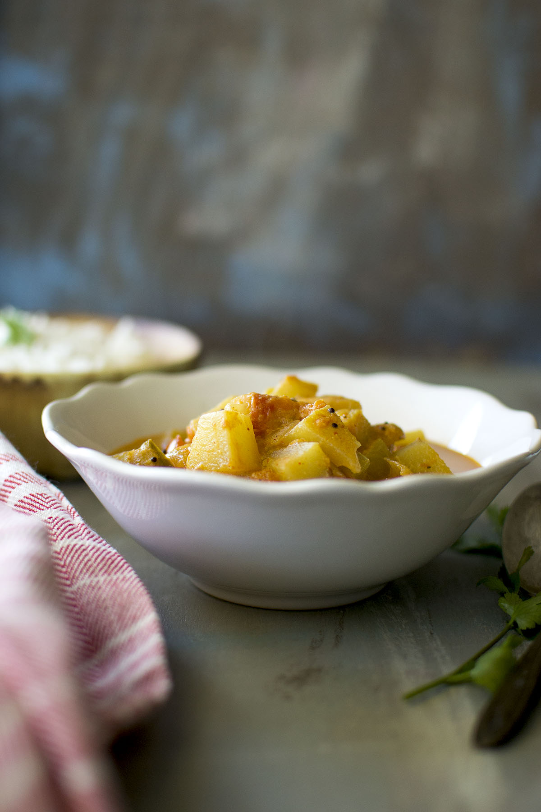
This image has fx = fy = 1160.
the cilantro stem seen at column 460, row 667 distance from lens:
363 mm.
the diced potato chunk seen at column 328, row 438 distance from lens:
390 mm.
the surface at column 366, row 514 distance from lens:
355 mm.
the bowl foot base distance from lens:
393 mm.
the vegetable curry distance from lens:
398 mm.
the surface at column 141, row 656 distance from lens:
335 mm.
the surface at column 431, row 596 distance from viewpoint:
416 mm.
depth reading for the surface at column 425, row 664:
373 mm.
